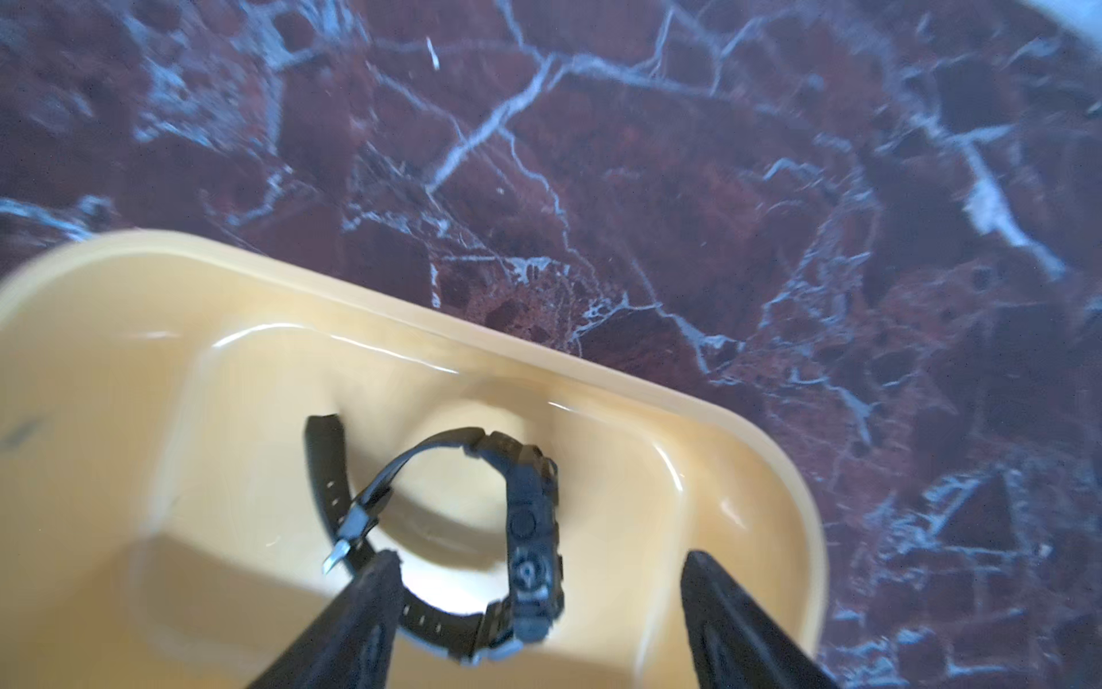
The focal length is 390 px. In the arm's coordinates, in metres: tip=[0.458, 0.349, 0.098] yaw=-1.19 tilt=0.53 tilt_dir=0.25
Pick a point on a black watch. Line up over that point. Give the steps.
Black watch: pixel (527, 525)
Spot straight below the gripper: (534, 525)
Offset right in the image ≈ -0.002 m
Offset up in the image ≈ 0.001 m
Image right, in the arm's axes = (cos(yaw), sin(yaw)) = (cos(-1.19), sin(-1.19)) = (0.372, -0.928)
Image up, in the arm's axes = (-sin(yaw), cos(yaw)) = (0.928, 0.372)
Move = offset right × image right + offset up × image up = -0.002 × (0.372, -0.928) + 0.001 × (0.928, 0.372) = (0.000, 0.002) m
Goal = tip + move = (0.458, 0.349) + (0.000, 0.002) = (0.458, 0.351) m
Distance to move = √(0.000² + 0.002²) = 0.002 m
Lined up before moving (within 0.02 m)? 0.002 < 0.02, so yes
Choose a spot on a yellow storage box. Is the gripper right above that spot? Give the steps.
Yellow storage box: pixel (179, 371)
Spot straight below the gripper: (534, 525)
Offset right in the image ≈ -0.137 m
Offset up in the image ≈ 0.044 m
Image right, in the arm's axes = (cos(yaw), sin(yaw)) = (cos(-1.19), sin(-1.19)) = (0.372, -0.928)
Image up, in the arm's axes = (-sin(yaw), cos(yaw)) = (0.928, 0.372)
Move = offset right × image right + offset up × image up = -0.137 × (0.372, -0.928) + 0.044 × (0.928, 0.372) = (-0.010, 0.144) m
Goal = tip + move = (0.458, 0.349) + (-0.010, 0.144) = (0.448, 0.493) m
Distance to move = √((-0.010)² + 0.144²) = 0.144 m
Lined up (within 0.02 m)? 0.144 ≥ 0.02, so no
